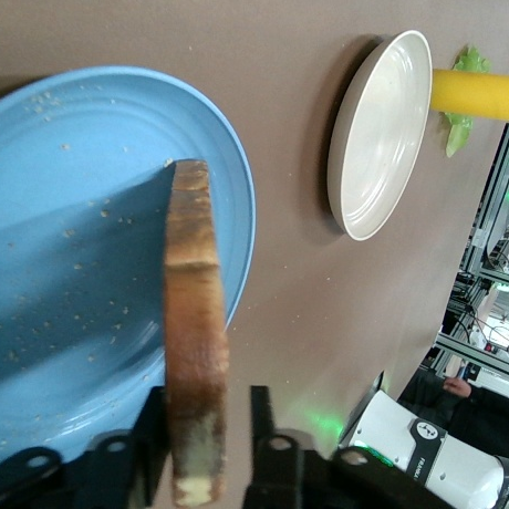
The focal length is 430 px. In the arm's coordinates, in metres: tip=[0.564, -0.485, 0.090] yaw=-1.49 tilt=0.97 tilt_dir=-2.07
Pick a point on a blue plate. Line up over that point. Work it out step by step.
Blue plate: at (23, 238)
Going straight down, the gripper lands at: (79, 317)
Offset right in the picture ~ -0.013 m
Offset up in the picture ~ 0.051 m
Picture right, in the arm's axes = (cos(yaw), sin(yaw)) = (cos(-1.49), sin(-1.49)) = (0.081, -0.997)
Picture up, in the arm's axes = (-sin(yaw), cos(yaw)) = (0.997, 0.081)
Move = offset right * picture right + offset up * picture up = -0.013 * (0.081, -0.997) + 0.051 * (0.997, 0.081) = (0.050, 0.017) m
Goal = tip + move = (0.564, -0.485) + (0.050, 0.017) = (0.614, -0.468) m
Distance to move = sqrt(0.050**2 + 0.017**2) = 0.053 m
Already lined up (within 0.02 m)? 0.053 >= 0.02, so no
